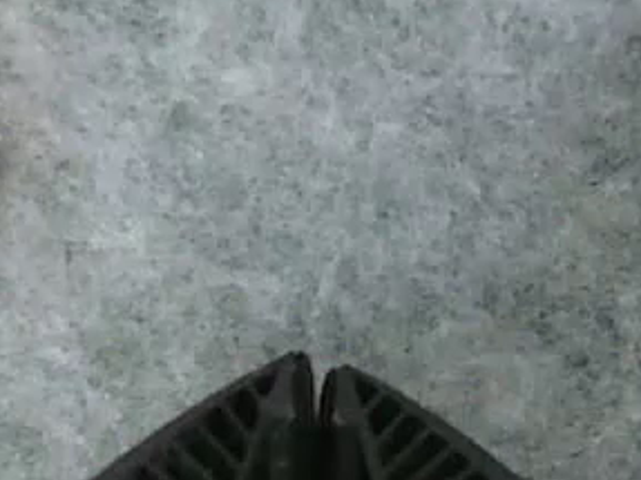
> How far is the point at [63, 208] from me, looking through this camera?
13.5 cm
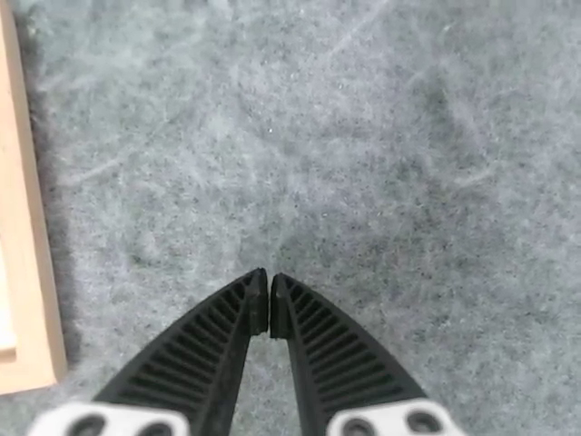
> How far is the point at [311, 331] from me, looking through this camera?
10.2 cm
